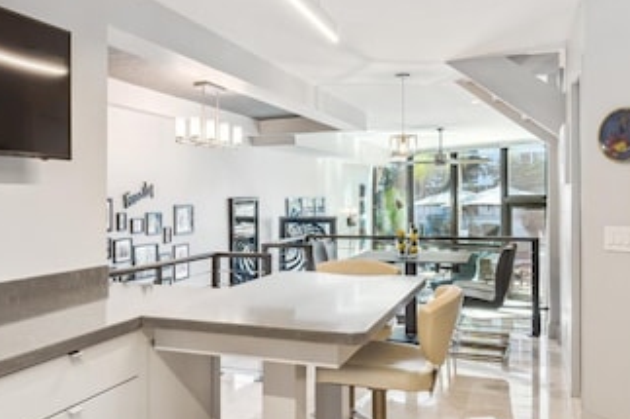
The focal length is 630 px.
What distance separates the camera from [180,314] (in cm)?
227

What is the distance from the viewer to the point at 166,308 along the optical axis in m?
2.39

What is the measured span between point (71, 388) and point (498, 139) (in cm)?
1048

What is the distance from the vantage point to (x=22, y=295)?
2.44 m

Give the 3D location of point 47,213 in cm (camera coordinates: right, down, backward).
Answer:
(-115, 2, -261)

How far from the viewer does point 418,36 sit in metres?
4.49

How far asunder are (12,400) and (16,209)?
1034 mm

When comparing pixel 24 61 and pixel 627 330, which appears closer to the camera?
pixel 24 61

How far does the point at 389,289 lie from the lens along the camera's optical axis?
10.1 ft

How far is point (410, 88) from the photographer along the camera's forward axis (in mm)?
6768

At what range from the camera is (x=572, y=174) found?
14.1 feet

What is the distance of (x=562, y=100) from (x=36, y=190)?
14.3 ft

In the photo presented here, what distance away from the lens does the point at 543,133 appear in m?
6.35

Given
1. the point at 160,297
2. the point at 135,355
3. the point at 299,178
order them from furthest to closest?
1. the point at 299,178
2. the point at 160,297
3. the point at 135,355

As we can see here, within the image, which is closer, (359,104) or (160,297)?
(160,297)

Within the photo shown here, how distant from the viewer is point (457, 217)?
40.1ft

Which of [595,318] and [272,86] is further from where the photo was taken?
[272,86]

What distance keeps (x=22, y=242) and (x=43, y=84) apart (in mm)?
651

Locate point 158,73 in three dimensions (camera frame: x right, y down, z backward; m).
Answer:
(-1.19, -1.03, -4.67)

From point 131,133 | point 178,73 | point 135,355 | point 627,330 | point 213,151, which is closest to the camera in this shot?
point 135,355

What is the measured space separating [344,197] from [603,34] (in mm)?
9101

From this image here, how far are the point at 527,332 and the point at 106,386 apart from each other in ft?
17.4

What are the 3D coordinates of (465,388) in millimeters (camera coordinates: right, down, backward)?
(1024, 1249, -4522)
